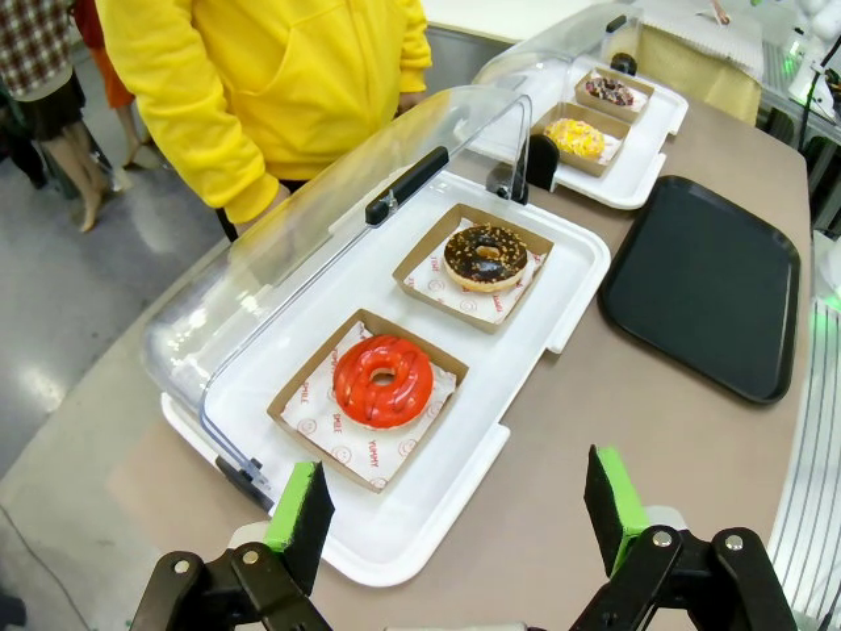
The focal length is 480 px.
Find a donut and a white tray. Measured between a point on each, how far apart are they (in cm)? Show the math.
Donut: pixel (377, 406), depth ≈ 40.5 cm
White tray: pixel (384, 538), depth ≈ 37.3 cm
Offset across the image ≈ 10.9 cm
Depth offset = 40.5 - 37.3 = 3.2 cm
Distance = √(offset across the image² + depth offset²) = √(10.9² + 3.2²) = 11.4 cm
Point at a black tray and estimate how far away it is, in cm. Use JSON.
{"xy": [702, 281], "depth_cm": 53.6}
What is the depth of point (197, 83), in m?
0.469
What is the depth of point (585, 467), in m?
0.409
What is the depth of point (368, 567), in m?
0.340
